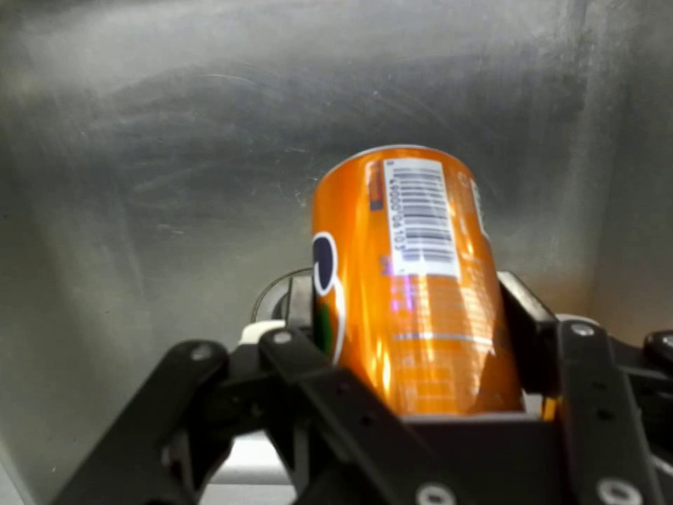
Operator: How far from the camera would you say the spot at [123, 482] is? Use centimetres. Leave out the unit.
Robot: 7.9
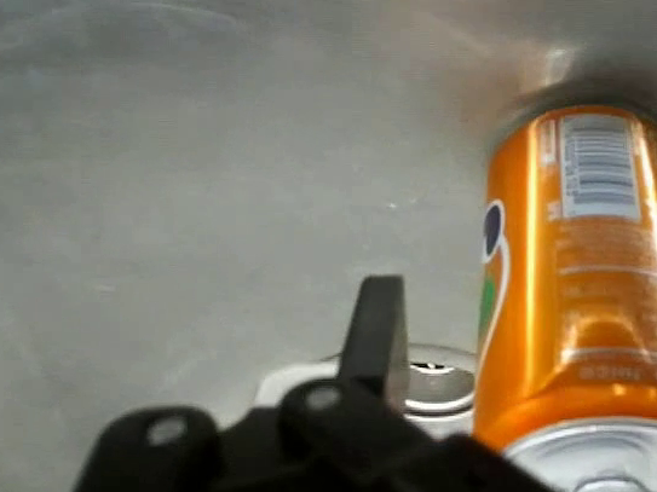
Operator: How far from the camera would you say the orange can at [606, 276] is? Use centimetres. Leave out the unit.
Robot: 17.5
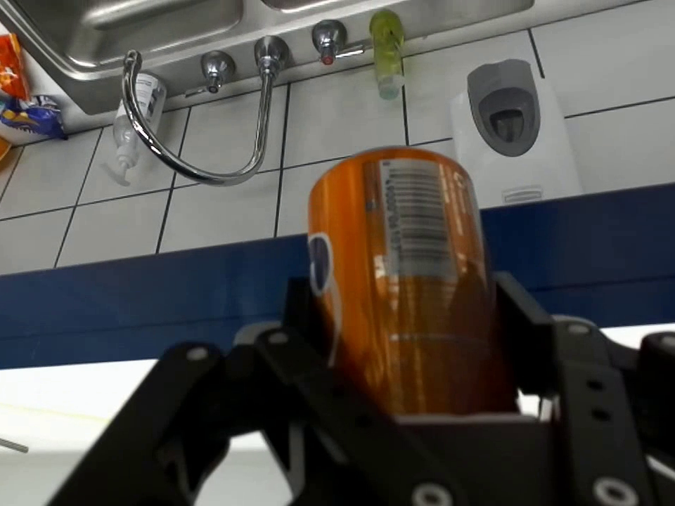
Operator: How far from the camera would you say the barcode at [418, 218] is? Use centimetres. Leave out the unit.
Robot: 14.6
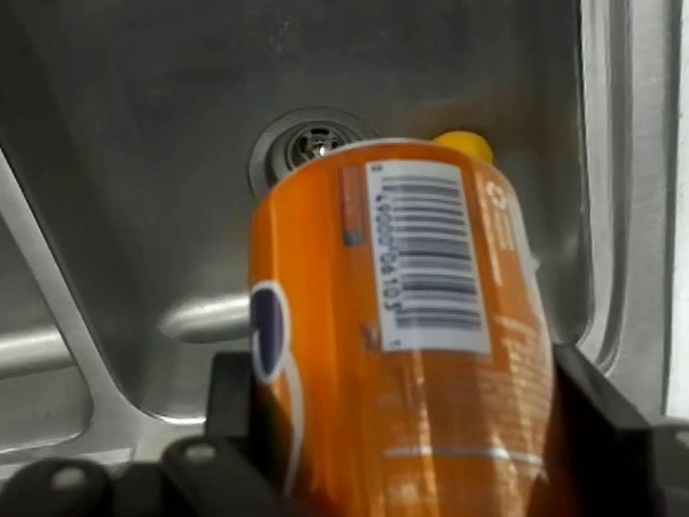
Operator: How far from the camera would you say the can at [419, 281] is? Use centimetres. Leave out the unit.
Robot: 14.4
